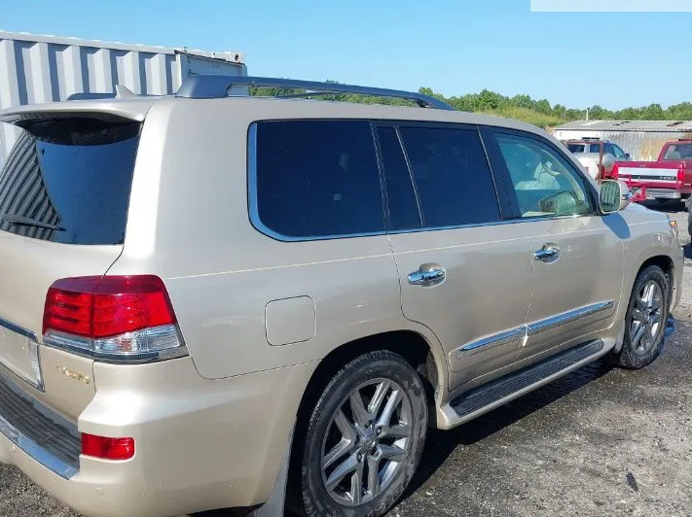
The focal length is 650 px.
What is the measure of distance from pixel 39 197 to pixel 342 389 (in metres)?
1.46

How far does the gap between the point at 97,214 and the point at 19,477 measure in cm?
186

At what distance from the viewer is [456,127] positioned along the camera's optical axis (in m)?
3.54

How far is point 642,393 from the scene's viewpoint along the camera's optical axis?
181 inches

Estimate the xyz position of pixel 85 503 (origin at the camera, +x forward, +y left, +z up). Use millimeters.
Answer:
(2208, 887, -836)

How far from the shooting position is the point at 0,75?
6051 millimetres

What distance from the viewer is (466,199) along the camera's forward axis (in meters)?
3.42

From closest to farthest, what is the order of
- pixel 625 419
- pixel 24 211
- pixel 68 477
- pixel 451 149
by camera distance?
pixel 68 477
pixel 24 211
pixel 451 149
pixel 625 419

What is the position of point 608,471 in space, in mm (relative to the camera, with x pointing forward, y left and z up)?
(3469, -1404, -1142)

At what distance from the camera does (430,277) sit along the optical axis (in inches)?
117

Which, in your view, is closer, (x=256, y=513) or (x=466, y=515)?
(x=256, y=513)

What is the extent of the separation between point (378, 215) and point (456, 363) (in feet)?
2.85

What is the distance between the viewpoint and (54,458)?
230 centimetres

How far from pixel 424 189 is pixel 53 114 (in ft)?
5.52

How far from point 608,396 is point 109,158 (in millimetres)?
3679

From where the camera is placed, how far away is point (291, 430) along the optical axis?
251cm

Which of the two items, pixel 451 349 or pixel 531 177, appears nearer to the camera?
pixel 451 349

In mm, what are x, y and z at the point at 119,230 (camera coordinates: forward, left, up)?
(2261, 784, 96)

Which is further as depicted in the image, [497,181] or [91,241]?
[497,181]

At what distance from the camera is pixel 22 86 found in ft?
20.4

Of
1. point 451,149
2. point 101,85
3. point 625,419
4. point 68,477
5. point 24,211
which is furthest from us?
point 101,85

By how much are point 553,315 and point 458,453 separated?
0.98 meters

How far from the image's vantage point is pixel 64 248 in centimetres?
235
